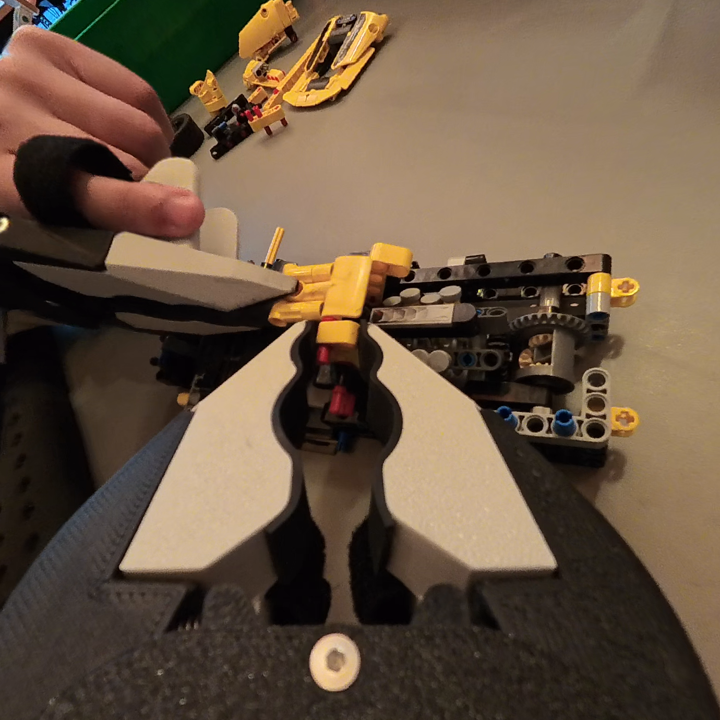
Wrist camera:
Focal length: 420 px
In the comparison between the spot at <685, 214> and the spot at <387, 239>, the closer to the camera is the spot at <685, 214>.
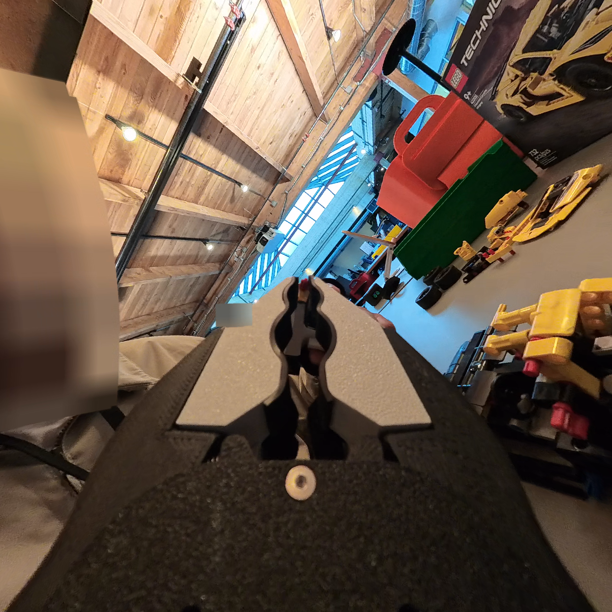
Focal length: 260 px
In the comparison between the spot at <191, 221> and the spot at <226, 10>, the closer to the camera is the spot at <226, 10>.
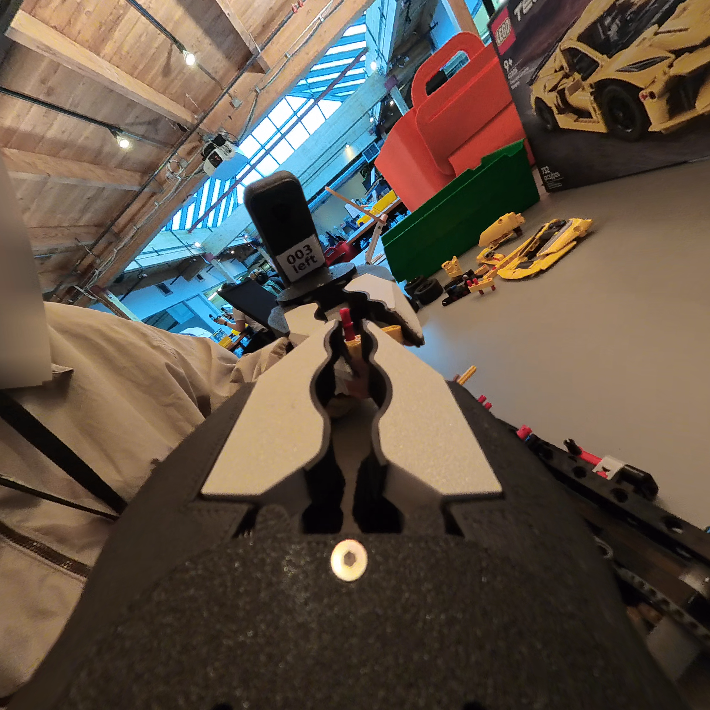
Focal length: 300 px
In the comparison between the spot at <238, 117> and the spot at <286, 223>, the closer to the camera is the spot at <286, 223>.
